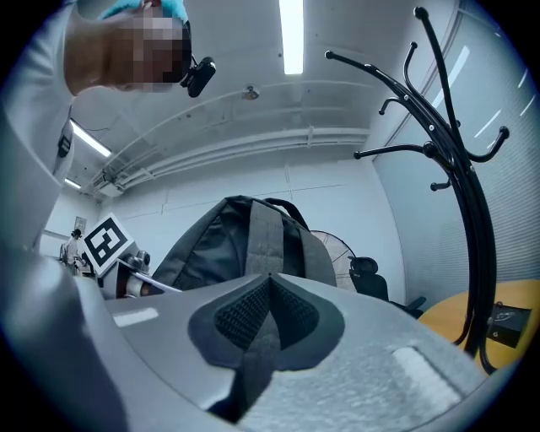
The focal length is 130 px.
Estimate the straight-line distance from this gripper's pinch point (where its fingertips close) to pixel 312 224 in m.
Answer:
1.606

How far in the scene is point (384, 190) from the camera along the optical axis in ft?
4.501

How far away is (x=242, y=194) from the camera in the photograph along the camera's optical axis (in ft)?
6.101

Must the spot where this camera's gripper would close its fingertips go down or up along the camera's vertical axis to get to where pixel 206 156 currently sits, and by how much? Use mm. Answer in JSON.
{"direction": "up", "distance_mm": 867}

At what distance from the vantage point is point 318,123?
185.1cm

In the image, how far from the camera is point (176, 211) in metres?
1.911

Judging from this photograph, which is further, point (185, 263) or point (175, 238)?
point (175, 238)

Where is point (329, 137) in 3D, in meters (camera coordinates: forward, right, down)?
(1.514, 0.814, -1.051)

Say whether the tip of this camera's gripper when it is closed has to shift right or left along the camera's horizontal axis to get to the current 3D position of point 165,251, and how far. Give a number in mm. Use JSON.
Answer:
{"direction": "left", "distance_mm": 1724}

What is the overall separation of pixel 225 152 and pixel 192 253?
1768 millimetres

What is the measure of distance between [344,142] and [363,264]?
165.3cm

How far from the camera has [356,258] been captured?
881mm

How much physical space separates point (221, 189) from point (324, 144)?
1691mm

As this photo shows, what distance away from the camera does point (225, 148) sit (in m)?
1.559

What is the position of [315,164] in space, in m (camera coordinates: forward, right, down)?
(1.881, 0.706, -0.763)

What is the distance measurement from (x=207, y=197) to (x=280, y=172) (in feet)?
3.982

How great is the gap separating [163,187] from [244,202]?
9.496 feet

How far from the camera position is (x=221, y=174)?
202.1 centimetres

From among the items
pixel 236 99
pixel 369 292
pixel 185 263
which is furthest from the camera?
pixel 236 99

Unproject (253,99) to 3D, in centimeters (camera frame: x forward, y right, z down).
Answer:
(106.1, -17.6, -119.1)

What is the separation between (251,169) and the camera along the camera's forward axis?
1.982m

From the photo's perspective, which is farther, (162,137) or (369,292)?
(162,137)

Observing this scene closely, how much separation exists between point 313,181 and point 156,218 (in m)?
2.837

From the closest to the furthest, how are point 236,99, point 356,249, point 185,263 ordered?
point 185,263
point 356,249
point 236,99

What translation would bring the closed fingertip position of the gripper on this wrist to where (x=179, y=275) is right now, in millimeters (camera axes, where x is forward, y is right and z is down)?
(51, -131, 42)

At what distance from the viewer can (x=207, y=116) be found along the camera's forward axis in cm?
178.0

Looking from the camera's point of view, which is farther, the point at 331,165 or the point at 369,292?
the point at 331,165
